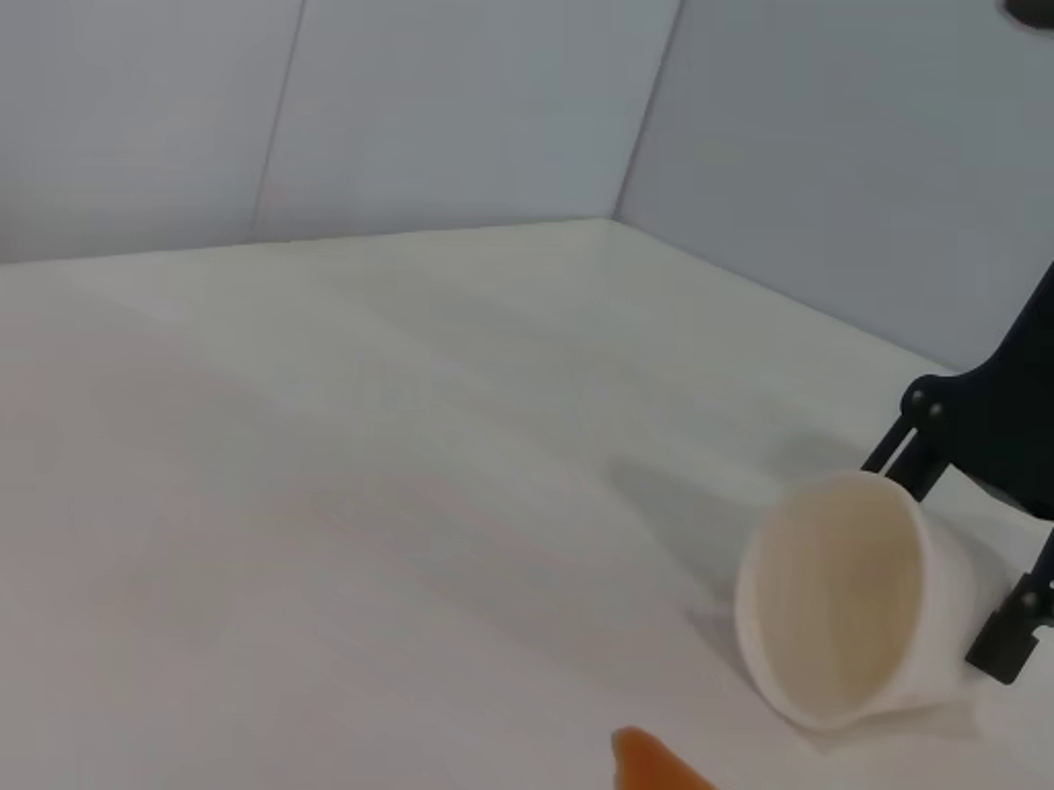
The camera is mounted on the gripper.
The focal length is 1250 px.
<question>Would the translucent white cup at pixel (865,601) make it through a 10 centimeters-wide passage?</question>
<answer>yes</answer>
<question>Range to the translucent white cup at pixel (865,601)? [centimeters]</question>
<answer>about 37.9 centimeters</answer>
